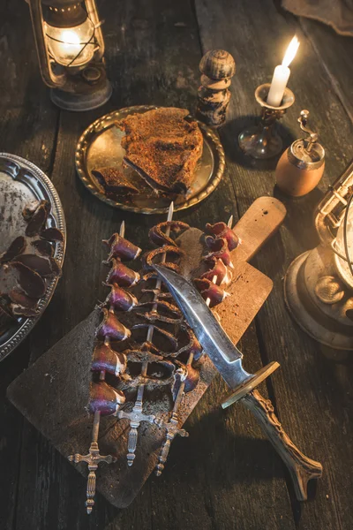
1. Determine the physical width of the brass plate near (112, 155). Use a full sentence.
The width of the brass plate near (112, 155) is 21.3 cm.
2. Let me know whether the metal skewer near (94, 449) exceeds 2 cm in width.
Yes
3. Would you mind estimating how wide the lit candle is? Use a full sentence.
The lit candle measures 2.2 cm across.
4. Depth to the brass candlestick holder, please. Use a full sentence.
Along the camera's viewing axis, the brass candlestick holder is 77.8 cm out.
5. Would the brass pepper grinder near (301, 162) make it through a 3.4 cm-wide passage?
No
